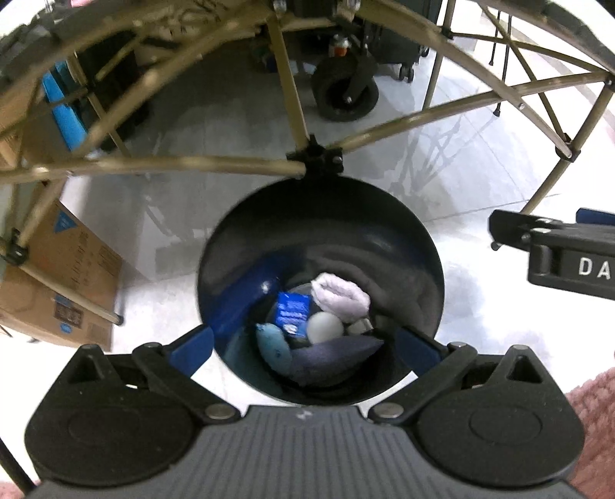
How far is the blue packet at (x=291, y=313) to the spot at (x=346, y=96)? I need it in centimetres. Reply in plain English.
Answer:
Estimated: 54.7 centimeters.
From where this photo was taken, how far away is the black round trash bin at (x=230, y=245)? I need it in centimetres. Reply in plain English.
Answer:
Looks like 27.6 centimeters.
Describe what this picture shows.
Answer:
A two-fingered gripper is held above a round container with several small items inside, on a shiny tiled floor beneath a folding metal frame.
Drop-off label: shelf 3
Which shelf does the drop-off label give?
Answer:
Shelf 3
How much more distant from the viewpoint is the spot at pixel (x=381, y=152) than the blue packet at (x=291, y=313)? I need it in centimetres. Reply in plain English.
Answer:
21.3 centimeters farther.
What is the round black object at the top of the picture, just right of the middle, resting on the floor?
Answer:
It is a wheel.
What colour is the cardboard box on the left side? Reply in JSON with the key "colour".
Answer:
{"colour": "brown"}
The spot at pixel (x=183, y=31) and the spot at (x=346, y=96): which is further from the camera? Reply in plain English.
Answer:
The spot at (x=346, y=96) is the more distant one.
